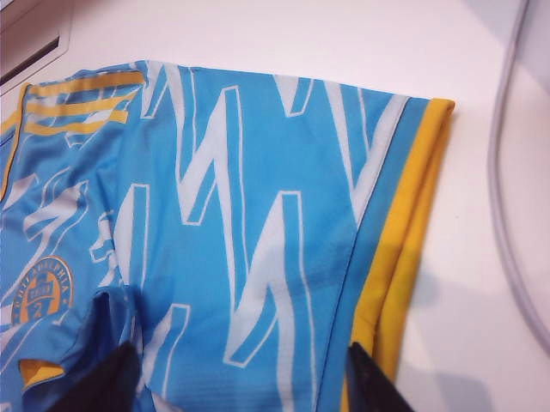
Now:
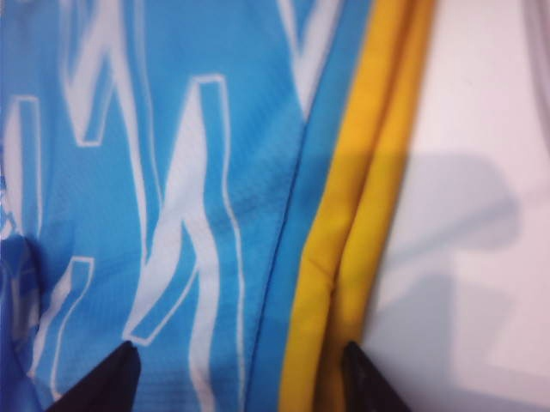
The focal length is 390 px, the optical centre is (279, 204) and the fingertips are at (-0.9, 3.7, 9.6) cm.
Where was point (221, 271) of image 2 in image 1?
[296, 320]
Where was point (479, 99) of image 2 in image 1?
[466, 230]
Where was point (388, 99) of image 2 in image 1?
[409, 223]
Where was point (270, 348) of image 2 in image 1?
[334, 372]
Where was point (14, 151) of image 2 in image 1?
[126, 222]
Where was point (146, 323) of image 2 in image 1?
[240, 352]
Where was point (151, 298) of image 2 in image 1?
[242, 335]
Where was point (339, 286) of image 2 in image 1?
[379, 334]
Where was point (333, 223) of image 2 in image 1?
[374, 294]
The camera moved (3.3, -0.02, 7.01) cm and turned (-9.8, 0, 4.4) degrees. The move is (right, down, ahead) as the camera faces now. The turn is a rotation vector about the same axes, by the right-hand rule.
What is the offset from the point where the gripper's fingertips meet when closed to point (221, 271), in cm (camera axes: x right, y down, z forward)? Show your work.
In image 1: (296, 320)
Lens distortion: small
Corrected for the turn = (296, 320) rotated by (9.8, 0, -4.4) degrees = (301, 249)
Shift in x = 301 − 221 = 80 px
Pixels from centre = 301 − 279 = 22 px
Depth = (focal length × move right − pixels from centre × move ahead) / shift = (390 × 3.3 − 22 × 7.01) / 80 = (1287 − 154.22) / 80 = 1132.78 / 80 = 14.2 cm
Right of the camera = (x − centre x) × depth / focal length = (221 − 279) × 14.2 / 390 = -2.1 cm
Down from the camera = (y − centre y) × depth / focal length = (271 − 204) × 14.2 / 390 = 2.4 cm
Offset = (right, down, depth) − fingertips = (-2.1, 2.4, 14.2) − (-0.9, 3.7, 9.6) = (-1.2, -1.3, 4.6) cm
Between the fingers? no
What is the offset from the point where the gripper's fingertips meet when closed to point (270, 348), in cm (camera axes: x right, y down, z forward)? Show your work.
In image 1: (334, 372)
Lens distortion: small
Corrected for the turn = (334, 372) rotated by (9.8, 0, -4.4) degrees = (341, 293)
Shift in x = 341 − 270 = 71 px
Pixels from centre = 341 − 279 = 62 px
Depth = (focal length × move right − pixels from centre × move ahead) / shift = (390 × 3.3 − 62 × 7.01) / 71 = (1287 − 434.62) / 71 = 852.38 / 71 = 12.0 cm
Right of the camera = (x − centre x) × depth / focal length = (270 − 279) × 12.0 / 390 = -0.3 cm
Down from the camera = (y − centre y) × depth / focal length = (348 − 204) × 12.0 / 390 = 4.4 cm
Offset = (right, down, depth) − fingertips = (-0.3, 4.4, 12.0) − (-0.9, 3.7, 9.6) = (0.6, 0.7, 2.4) cm
Between the fingers? no
